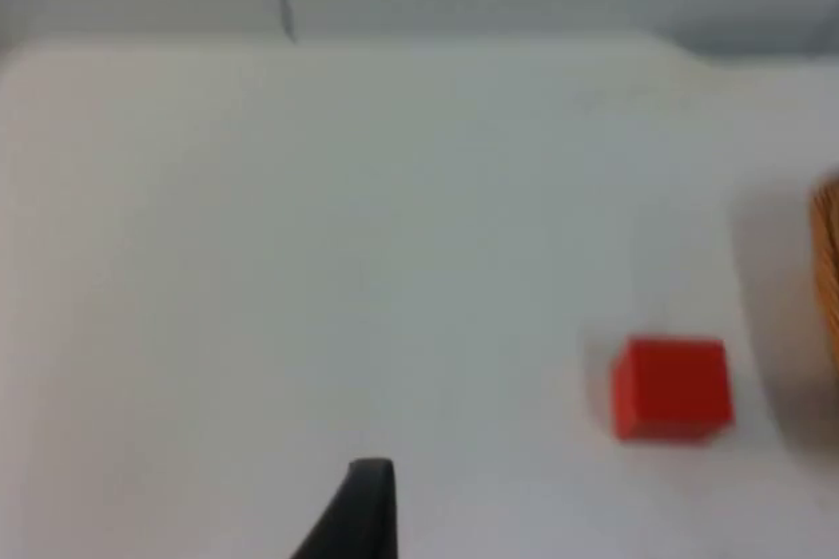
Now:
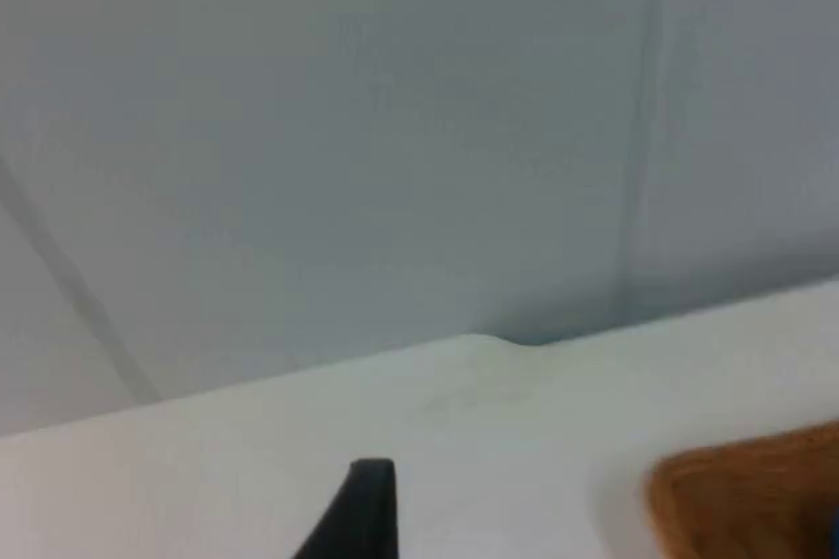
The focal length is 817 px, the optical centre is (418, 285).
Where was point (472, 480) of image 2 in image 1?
[638, 191]
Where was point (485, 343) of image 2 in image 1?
[677, 62]
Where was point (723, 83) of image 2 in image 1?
out of view
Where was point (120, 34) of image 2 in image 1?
out of view
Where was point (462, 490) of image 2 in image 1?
[627, 197]
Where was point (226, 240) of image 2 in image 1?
out of view
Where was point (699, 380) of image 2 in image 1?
out of view
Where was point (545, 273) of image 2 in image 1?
out of view
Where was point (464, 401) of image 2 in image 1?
[643, 116]
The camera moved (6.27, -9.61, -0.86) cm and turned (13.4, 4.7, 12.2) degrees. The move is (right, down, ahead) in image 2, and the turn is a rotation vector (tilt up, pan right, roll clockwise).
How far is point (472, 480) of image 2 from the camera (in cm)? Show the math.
Match in image 1: (638, 191)
Lens distortion: small
Without the rotation = (638, 191) rotated by (-13.4, -4.7, -12.2) degrees = (563, 345)
Shift in y = 345 - 480 = -135 px
Pixels from centre = 345 - 285 = 60 px
Depth = (focal length * move down - pixels from centre * move ahead) / shift = (817 * (-9.61) - 60 * (-0.86)) / (-135) = (-7851.37 - (-51.6)) / (-135) = -7799.77 / (-135) = 57.8 cm
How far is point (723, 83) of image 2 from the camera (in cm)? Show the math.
Match in image 1: out of view, so can't triangulate
Depth ~ 56.3 cm
